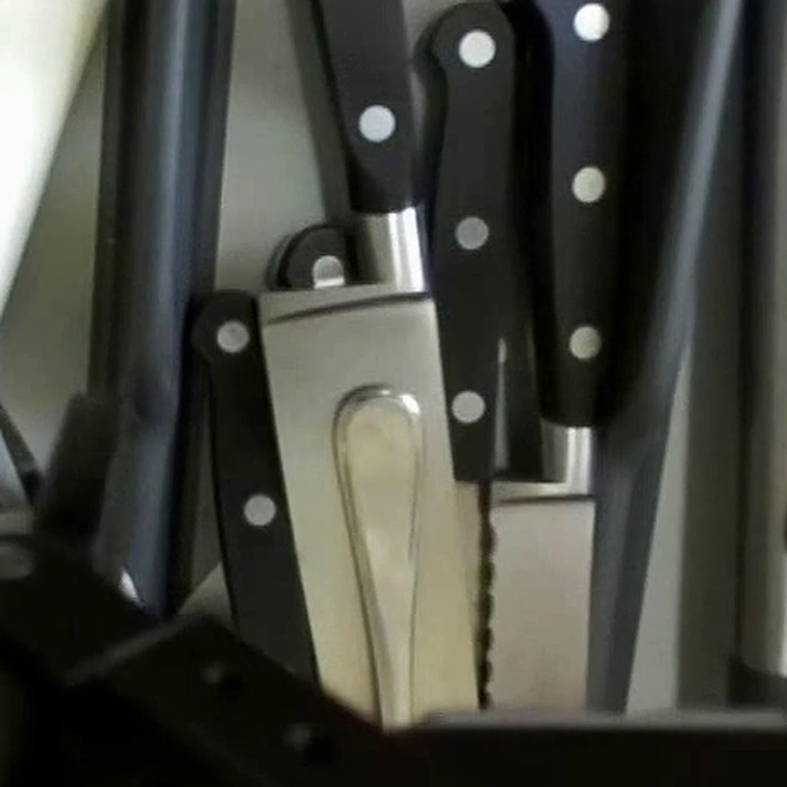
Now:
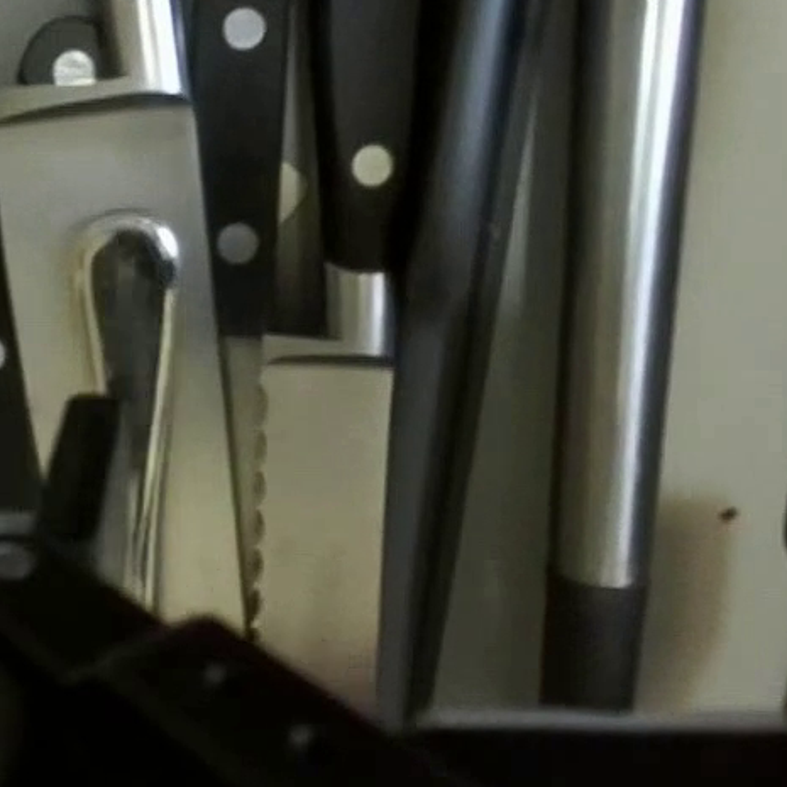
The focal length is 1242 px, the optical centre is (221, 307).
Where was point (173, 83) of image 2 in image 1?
[418, 284]
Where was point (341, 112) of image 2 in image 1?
[559, 298]
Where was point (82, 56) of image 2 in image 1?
[334, 261]
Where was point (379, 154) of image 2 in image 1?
[591, 333]
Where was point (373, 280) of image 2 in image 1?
[582, 433]
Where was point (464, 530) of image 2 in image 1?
[641, 625]
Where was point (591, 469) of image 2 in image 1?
[769, 580]
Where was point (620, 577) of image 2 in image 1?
out of view
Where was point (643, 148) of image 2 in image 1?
out of view
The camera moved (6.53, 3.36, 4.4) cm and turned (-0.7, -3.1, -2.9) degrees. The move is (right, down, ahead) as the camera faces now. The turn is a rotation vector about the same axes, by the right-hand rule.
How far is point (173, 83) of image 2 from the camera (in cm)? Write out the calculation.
In image 1: (418, 284)
Lens distortion: small
Corrected for the turn = (418, 284) rotated by (0.7, 3.1, 2.9) degrees = (489, 280)
Shift in x = 489 - 173 = 316 px
Pixels from centre = 489 - 221 = 268 px
Depth = (focal length * move right - pixels from centre * move ahead) / shift = (1242 * 6.53 - 268 * 4.4) / 316 = (8110.26 - 1179.2) / 316 = 6931.06 / 316 = 21.9 cm
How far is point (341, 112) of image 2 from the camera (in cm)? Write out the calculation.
In image 1: (559, 298)
Lens distortion: small
Corrected for the turn = (559, 298) rotated by (0.7, 3.1, 2.9) degrees = (633, 302)
Shift in x = 633 - 341 = 292 px
Pixels from centre = 633 - 221 = 412 px
Depth = (focal length * move right - pixels from centre * move ahead) / shift = (1242 * 6.53 - 412 * 4.4) / 292 = (8110.26 - 1812.8) / 292 = 6297.46 / 292 = 21.6 cm
